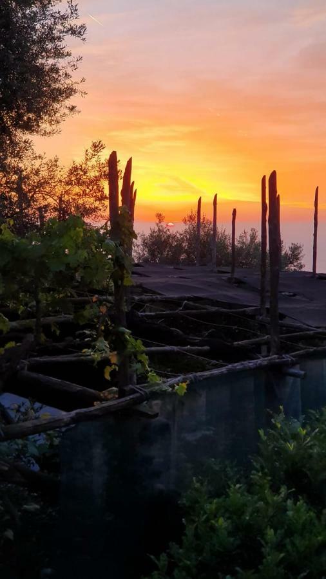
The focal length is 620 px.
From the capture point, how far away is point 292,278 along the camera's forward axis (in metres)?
18.6

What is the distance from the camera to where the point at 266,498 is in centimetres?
550

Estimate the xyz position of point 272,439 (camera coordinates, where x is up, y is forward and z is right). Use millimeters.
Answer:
(-1657, 6848, 1210)

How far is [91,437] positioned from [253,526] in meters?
1.58

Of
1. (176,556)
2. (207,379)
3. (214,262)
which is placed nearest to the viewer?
(176,556)

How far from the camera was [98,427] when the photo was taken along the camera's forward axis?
561 centimetres

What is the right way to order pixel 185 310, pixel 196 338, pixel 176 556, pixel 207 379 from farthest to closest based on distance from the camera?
pixel 185 310 > pixel 196 338 > pixel 207 379 > pixel 176 556

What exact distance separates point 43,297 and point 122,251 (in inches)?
31.7

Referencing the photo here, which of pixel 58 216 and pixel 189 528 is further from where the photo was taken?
pixel 58 216

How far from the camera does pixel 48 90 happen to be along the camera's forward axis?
16.0m

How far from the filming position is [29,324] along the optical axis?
6.36 m

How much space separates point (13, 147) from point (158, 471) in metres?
11.6

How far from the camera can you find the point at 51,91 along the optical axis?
16078 millimetres

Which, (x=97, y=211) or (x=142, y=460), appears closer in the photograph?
(x=142, y=460)

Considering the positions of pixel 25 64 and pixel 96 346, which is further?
pixel 25 64

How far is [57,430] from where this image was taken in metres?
6.52

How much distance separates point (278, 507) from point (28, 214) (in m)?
11.9

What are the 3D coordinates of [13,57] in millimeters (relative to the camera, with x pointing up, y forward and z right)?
(5280, 14133, -3391)

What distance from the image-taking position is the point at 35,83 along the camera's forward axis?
15023 mm

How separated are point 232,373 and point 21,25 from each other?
10889mm

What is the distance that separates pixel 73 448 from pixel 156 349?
87.6 inches

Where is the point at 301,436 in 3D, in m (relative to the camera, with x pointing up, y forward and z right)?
(-1.57, 6.64, 1.48)

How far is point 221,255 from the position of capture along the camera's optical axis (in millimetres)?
35000
